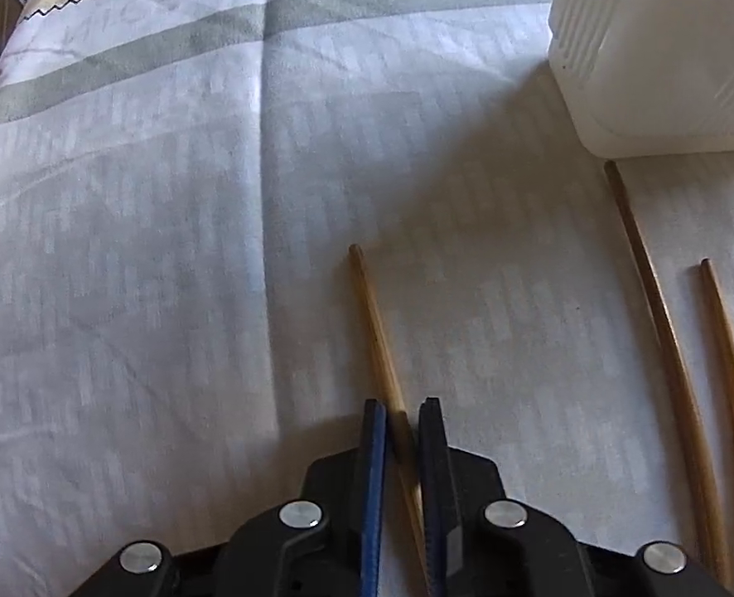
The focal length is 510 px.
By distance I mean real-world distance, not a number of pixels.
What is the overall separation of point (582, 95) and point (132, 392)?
6.27 inches

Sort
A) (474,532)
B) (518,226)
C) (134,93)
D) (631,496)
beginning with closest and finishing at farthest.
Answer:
(474,532) < (631,496) < (518,226) < (134,93)

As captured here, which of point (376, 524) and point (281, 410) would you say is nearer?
point (376, 524)

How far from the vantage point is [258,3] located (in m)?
0.177

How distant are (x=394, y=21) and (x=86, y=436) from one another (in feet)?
0.577

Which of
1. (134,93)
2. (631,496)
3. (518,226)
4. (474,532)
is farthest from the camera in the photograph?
(134,93)

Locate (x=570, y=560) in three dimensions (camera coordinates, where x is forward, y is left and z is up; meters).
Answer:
(0.066, -0.030, -0.040)

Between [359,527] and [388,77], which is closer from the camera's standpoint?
[359,527]

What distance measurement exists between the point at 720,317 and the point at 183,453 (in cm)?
16.2

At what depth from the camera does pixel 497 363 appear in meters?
0.132

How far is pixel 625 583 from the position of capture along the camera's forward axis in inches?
2.56

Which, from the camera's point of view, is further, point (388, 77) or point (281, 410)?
point (388, 77)

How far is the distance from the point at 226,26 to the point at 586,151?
0.466ft

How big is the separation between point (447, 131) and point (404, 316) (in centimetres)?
6.1

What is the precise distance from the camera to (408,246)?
0.143 meters

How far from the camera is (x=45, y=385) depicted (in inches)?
5.54

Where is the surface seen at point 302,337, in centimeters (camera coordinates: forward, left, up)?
(13.8, 1.8, -1.1)

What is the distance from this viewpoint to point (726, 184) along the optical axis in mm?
140

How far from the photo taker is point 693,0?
76 mm

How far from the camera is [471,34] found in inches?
6.46

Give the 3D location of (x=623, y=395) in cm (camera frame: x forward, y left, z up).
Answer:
(12.6, -7.0, -2.7)

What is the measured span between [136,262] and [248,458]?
0.070 m

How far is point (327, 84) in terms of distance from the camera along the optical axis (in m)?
0.161
